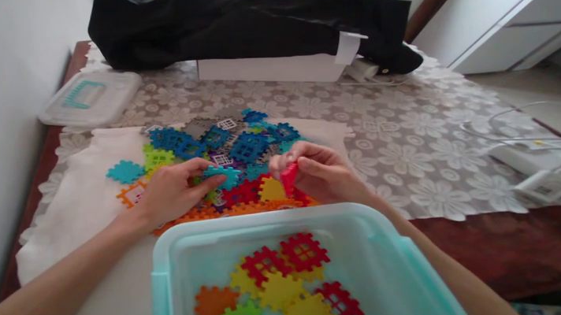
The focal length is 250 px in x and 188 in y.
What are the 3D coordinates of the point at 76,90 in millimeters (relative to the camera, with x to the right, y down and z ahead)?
(-467, -209, 470)

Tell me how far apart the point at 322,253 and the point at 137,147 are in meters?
0.361

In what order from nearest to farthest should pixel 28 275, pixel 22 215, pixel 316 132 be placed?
pixel 28 275 < pixel 22 215 < pixel 316 132

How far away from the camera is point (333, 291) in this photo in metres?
0.358

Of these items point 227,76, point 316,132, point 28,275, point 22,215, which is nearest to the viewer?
point 28,275

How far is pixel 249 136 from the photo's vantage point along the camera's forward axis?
461 millimetres

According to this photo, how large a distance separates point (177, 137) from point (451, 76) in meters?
0.751

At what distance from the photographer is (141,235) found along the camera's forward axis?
11.26 inches

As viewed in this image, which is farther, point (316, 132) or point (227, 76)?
point (227, 76)

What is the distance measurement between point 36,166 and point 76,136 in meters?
0.103

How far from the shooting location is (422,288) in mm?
274

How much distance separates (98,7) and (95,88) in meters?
0.234

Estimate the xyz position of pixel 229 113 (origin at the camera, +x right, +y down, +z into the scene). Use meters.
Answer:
(-0.101, -0.119, 0.493)

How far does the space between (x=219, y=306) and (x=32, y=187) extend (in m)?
0.381

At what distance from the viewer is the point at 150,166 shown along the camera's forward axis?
0.388 meters

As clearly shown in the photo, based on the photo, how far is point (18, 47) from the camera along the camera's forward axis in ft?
1.371

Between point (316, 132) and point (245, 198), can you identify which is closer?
point (245, 198)

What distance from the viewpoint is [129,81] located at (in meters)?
0.525

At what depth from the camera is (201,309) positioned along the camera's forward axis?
296mm

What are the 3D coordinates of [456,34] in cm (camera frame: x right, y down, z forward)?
(115.3, -113.1, 206.9)

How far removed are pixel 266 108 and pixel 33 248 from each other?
53.3cm

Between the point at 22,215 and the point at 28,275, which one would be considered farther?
the point at 22,215

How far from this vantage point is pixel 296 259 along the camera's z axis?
1.198ft
